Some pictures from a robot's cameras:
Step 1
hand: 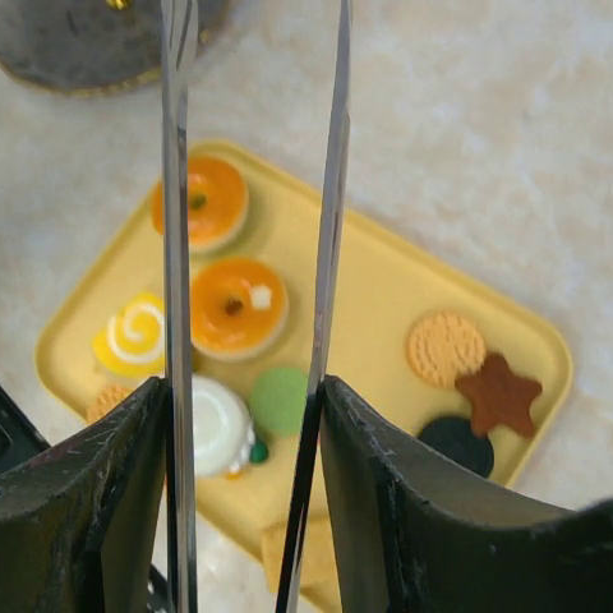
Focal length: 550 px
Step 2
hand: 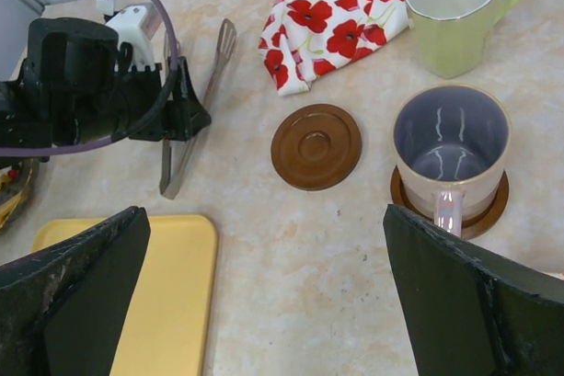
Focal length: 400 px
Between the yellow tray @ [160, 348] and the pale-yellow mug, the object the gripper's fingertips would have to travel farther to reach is the yellow tray.
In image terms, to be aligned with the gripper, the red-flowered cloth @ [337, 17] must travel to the left.
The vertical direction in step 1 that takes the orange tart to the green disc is down.
